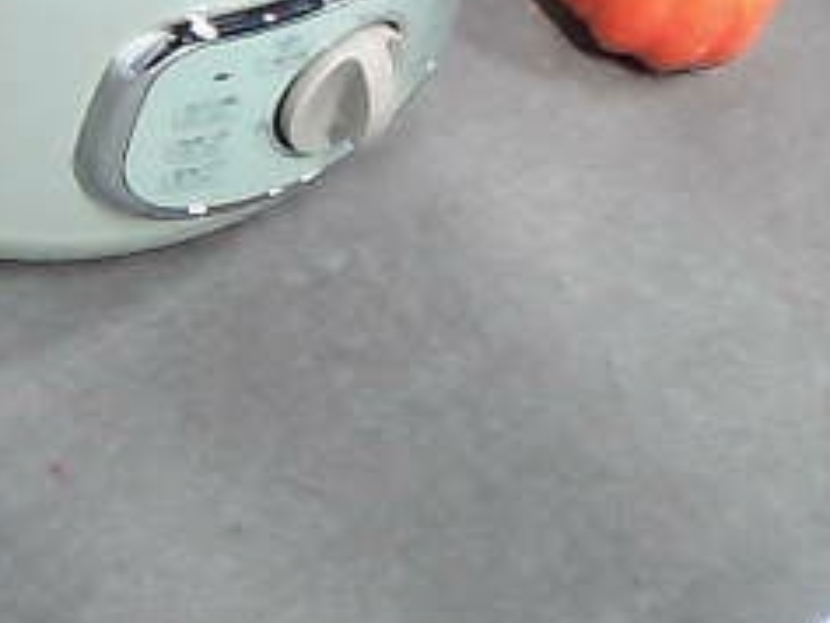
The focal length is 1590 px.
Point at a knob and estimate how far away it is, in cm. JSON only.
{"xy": [341, 99], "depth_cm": 38.6}
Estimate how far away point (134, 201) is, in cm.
38.2
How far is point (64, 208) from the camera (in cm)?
38.9
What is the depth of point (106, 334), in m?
0.429
